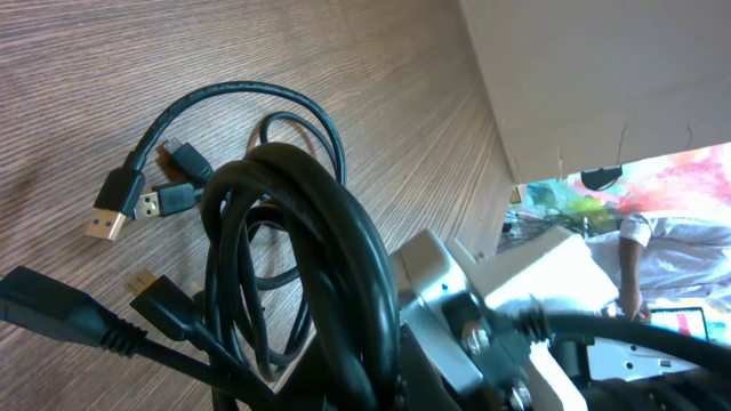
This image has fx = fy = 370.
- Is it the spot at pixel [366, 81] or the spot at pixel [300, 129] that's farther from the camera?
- the spot at pixel [366, 81]
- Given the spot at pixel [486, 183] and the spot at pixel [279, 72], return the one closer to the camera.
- the spot at pixel [279, 72]
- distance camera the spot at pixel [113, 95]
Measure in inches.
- ~8 inches
